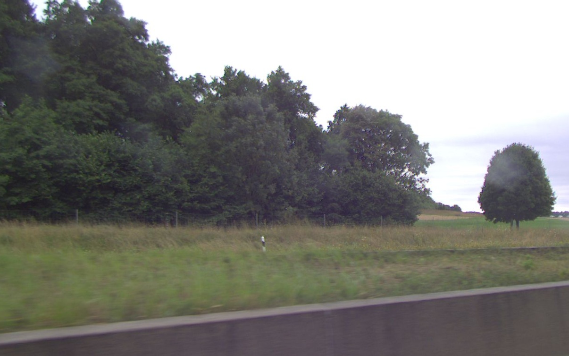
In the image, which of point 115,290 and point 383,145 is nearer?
point 115,290

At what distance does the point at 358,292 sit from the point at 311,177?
4104cm

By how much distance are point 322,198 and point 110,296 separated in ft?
136

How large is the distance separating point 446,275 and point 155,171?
3243 centimetres

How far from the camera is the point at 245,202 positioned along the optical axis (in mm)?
37527

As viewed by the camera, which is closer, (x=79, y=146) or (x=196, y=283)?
(x=196, y=283)

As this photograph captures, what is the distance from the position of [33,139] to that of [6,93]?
32.7ft

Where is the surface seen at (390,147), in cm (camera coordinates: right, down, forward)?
(1264, -353, 5484)

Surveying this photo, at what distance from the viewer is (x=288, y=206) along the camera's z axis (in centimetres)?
3675

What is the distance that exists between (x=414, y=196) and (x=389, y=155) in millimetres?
6192

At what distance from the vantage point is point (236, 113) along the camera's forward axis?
40566 millimetres

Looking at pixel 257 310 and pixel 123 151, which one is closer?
pixel 257 310

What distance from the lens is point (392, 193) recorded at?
147 ft

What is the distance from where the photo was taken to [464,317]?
3.45m

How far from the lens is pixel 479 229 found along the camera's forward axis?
3740 cm

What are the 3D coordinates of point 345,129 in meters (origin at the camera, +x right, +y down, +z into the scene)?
(7.07, -5.36, 53.78)

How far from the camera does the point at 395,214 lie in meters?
46.5

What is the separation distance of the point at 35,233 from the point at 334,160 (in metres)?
31.3

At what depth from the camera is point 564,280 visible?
4.14m

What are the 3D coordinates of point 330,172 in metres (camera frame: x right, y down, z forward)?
(4.55, -0.52, 45.83)

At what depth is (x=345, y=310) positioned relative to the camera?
9.92 ft

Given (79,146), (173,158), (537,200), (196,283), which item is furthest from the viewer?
(537,200)

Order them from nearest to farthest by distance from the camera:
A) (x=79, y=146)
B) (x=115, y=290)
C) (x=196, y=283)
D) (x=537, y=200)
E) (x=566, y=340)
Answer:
(x=115, y=290) < (x=196, y=283) < (x=566, y=340) < (x=79, y=146) < (x=537, y=200)
